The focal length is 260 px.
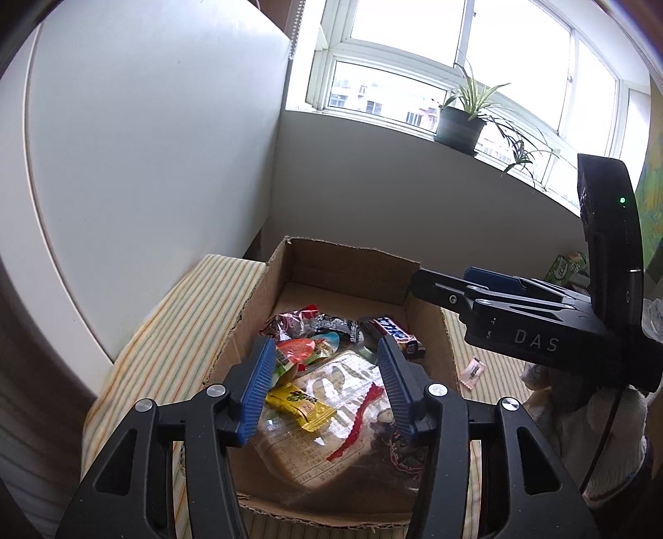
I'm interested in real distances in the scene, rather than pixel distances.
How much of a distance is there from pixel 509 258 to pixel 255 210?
84.0 cm

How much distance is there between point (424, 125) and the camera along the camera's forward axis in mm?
1174

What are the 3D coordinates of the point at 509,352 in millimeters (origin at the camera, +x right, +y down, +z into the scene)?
(79, 33, 86)

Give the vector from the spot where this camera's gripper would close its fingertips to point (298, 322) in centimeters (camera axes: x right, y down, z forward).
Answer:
(-2.4, 0.5, 8.3)

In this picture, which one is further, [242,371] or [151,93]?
[151,93]

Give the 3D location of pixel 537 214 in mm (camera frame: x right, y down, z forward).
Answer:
(713, -205, 628)

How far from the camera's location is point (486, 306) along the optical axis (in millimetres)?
93

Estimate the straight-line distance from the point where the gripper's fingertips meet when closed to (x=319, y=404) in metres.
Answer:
0.048

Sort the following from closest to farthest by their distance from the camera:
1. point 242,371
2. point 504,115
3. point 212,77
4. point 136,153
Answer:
point 242,371 < point 136,153 < point 212,77 < point 504,115

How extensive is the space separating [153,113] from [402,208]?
642 mm

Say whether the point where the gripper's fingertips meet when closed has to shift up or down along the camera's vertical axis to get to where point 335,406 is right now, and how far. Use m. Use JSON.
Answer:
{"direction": "down", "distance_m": 0.051}

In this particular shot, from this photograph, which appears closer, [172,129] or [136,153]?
[136,153]

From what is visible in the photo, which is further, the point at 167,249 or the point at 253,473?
the point at 167,249

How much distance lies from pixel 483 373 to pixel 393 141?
1.857ft

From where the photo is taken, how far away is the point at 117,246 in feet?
0.529

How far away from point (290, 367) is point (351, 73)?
1.421 meters

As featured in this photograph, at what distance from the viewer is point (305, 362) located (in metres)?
0.180

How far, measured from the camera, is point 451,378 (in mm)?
166

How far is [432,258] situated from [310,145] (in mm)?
500

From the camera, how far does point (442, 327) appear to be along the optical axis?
20.5 cm

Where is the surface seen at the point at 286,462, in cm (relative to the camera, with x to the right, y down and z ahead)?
(-2.3, 10.9, 11.9)

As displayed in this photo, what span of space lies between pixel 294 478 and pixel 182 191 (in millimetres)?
294

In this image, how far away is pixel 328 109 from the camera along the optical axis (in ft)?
3.715

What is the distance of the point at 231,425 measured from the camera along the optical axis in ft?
0.220

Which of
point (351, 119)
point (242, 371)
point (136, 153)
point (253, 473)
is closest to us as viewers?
point (242, 371)

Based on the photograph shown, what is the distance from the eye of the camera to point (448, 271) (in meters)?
0.790

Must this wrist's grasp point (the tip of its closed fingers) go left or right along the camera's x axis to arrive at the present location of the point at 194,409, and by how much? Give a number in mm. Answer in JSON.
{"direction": "left", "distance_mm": 43}
